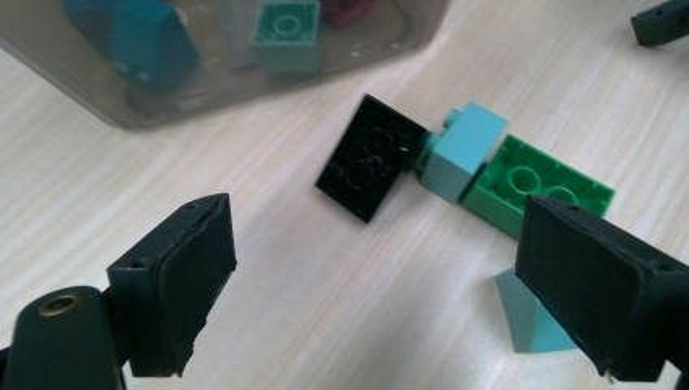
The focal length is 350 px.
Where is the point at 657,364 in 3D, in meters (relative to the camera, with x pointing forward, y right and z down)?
(0.064, 0.057, 0.031)

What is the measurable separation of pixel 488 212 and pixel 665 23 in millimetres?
148

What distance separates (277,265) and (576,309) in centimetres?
11.6

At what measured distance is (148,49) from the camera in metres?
0.143

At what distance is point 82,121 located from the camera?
19.3cm

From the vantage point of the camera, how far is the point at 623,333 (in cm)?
6.4

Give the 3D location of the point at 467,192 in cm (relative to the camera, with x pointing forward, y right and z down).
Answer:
(16.4, 5.7, -0.1)

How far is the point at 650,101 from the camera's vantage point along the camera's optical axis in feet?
0.620

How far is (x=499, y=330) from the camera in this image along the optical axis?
0.477 feet

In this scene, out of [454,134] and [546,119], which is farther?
[546,119]

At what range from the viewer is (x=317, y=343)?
145 millimetres

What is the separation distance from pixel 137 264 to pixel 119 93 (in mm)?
128

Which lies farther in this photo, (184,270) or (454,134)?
(454,134)

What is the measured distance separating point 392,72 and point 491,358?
0.498ft

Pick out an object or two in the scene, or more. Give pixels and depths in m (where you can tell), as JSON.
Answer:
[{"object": "pale teal brick", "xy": [463, 150], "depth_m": 0.144}, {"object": "green brick", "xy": [537, 187]}, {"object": "black brick", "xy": [369, 160], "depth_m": 0.156}]

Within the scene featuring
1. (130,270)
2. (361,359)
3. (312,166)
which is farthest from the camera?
(312,166)

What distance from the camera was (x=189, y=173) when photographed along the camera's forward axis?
17.9 centimetres

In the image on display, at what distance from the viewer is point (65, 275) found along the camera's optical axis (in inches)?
6.27
